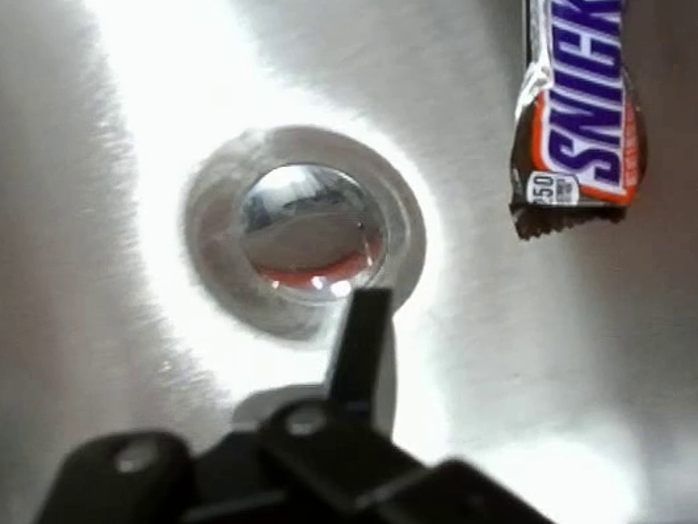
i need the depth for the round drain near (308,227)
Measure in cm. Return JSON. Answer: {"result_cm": 26.5}
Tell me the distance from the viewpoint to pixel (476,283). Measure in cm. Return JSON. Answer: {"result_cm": 25.4}
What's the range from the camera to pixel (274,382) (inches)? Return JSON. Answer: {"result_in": 11.3}
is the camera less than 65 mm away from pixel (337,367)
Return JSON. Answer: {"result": false}
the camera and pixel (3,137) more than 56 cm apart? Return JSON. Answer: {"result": false}
